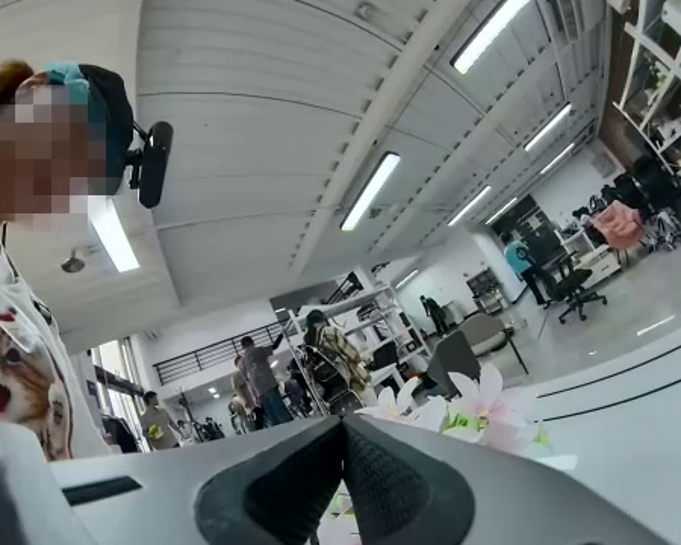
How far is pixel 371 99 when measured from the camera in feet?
6.42

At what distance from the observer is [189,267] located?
263.6 centimetres

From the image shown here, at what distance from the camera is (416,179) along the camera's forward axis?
360.3 cm

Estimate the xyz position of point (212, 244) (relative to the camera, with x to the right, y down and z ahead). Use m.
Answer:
(-1.536, -0.365, 2.565)

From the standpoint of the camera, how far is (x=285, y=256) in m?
3.69

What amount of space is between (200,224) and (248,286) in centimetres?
159.8

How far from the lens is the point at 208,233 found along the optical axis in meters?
2.38

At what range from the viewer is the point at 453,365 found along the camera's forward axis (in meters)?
1.47

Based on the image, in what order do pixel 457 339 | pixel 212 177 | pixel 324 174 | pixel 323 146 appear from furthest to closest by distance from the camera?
pixel 324 174 > pixel 323 146 > pixel 212 177 > pixel 457 339

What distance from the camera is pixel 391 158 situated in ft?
7.43

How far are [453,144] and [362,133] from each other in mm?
1878

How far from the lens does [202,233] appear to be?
2.33 metres

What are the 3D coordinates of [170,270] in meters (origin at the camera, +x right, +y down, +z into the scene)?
(-2.097, -0.078, 2.458)

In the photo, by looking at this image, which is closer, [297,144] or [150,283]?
[297,144]

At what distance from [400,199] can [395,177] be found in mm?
663

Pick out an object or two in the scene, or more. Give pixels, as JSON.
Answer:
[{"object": "flowers", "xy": [469, 412]}]

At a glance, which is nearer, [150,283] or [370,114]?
[370,114]

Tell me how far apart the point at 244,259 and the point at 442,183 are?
3.69m
